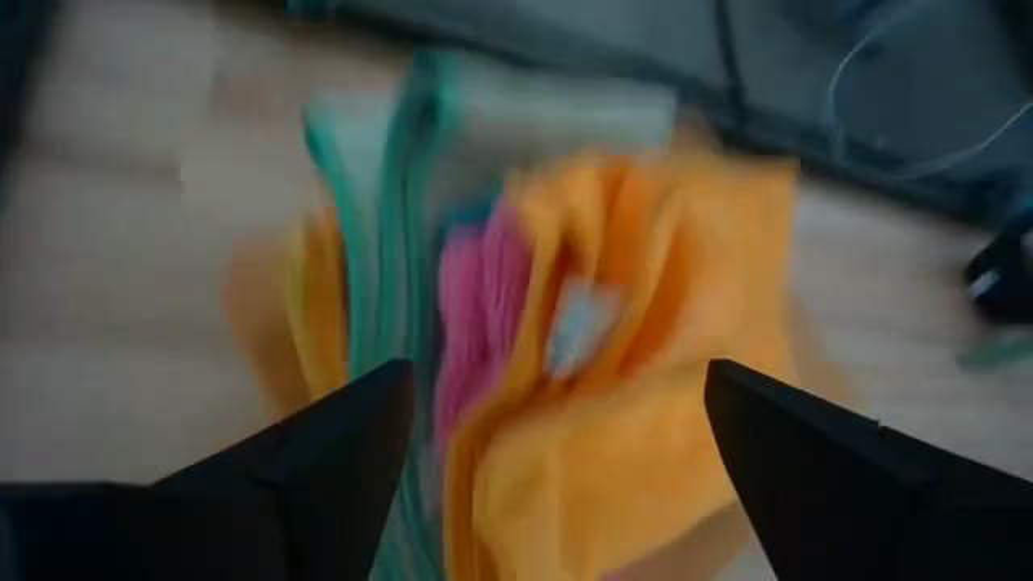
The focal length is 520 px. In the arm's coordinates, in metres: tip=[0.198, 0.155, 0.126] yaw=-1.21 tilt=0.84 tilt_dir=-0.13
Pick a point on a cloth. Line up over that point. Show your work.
Cloth: at (586, 473)
Spot straight below the gripper: (437, 430)
Offset right in the picture ~ 0.049 m
Offset up in the picture ~ -0.013 m
Picture right, in the arm's axes = (cos(yaw), sin(yaw)) = (cos(-1.21), sin(-1.21)) = (0.353, -0.936)
Picture up, in the arm's axes = (-sin(yaw), cos(yaw)) = (0.936, 0.353)
Move = offset right * picture right + offset up * picture up = 0.049 * (0.353, -0.936) + (-0.013) * (0.936, 0.353) = (0.005, -0.050) m
New position = tip + move = (0.198, 0.155) + (0.005, -0.050) = (0.203, 0.105) m
Length of the move = sqrt(0.005**2 + (-0.050)**2) = 0.050 m
Lined up before the move (within 0.02 m)? 0.050 >= 0.02, so no
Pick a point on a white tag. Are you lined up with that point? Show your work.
White tag: at (589, 304)
Spot straight below the gripper: (437, 430)
Offset right in the picture ~ 0.046 m
Offset up in the picture ~ 0.045 m
Picture right, in the arm's axes = (cos(yaw), sin(yaw)) = (cos(-1.21), sin(-1.21)) = (0.353, -0.936)
Picture up, in the arm's axes = (-sin(yaw), cos(yaw)) = (0.936, 0.353)
Move = offset right * picture right + offset up * picture up = 0.046 * (0.353, -0.936) + 0.045 * (0.936, 0.353) = (0.058, -0.027) m
New position = tip + move = (0.198, 0.155) + (0.058, -0.027) = (0.256, 0.128) m
Length of the move = sqrt(0.058**2 + (-0.027)**2) = 0.064 m
Lined up (within 0.02 m)? 0.064 >= 0.02, so no
